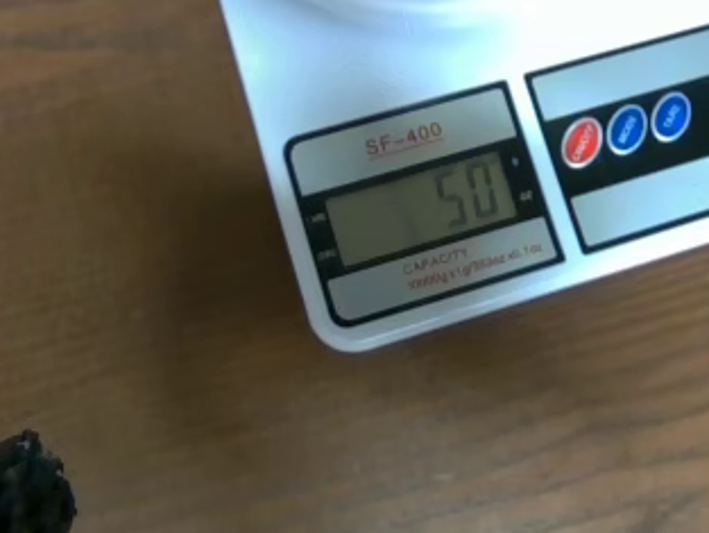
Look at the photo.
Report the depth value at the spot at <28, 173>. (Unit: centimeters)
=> ~23.1 centimetres
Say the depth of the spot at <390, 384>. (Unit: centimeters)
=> ~21.4 centimetres
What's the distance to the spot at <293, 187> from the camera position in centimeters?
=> ~20.7 centimetres
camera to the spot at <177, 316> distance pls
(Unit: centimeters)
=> ~22.0 centimetres
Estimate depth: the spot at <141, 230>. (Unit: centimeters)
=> ~22.6 centimetres
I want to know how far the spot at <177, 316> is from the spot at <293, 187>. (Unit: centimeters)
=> ~5.2 centimetres
